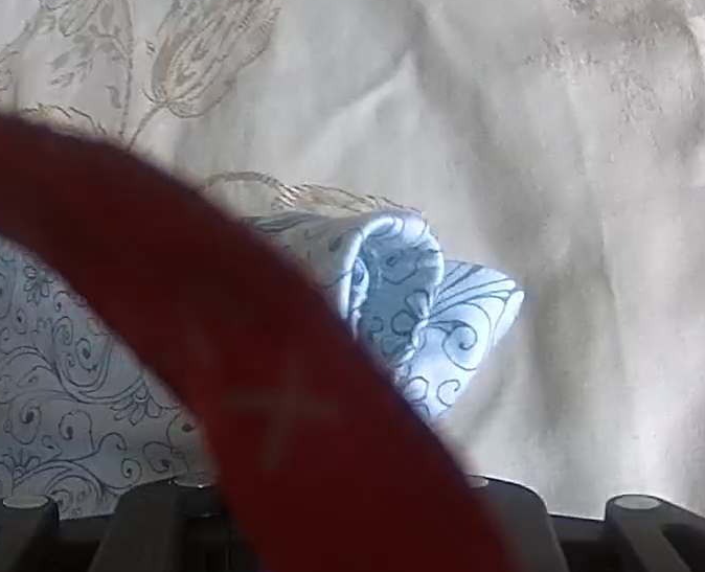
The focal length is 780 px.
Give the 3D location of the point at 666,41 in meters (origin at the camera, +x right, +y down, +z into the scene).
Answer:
(0.080, -0.061, 0.179)

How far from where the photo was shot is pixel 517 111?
19.0 centimetres

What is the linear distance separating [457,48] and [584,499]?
121 mm

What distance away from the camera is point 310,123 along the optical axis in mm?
213

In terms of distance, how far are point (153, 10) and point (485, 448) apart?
0.191 metres

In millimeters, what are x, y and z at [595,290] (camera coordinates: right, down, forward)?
(54, 1, 167)

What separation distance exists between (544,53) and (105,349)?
0.143 meters

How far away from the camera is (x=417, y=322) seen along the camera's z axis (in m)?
0.139

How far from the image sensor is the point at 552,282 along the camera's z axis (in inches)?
6.76

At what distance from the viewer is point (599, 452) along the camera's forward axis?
154 mm

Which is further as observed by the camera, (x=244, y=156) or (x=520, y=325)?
(x=244, y=156)

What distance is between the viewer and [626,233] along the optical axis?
0.170 meters

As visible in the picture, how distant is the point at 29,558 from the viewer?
3.02 inches

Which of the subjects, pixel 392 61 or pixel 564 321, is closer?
pixel 564 321

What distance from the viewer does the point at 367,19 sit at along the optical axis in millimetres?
218

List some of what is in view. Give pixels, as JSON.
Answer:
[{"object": "red strap", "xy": [300, 398]}]

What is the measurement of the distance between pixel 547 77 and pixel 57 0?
206 mm

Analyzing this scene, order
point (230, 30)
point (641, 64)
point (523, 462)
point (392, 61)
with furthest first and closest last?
point (230, 30) > point (392, 61) > point (641, 64) > point (523, 462)
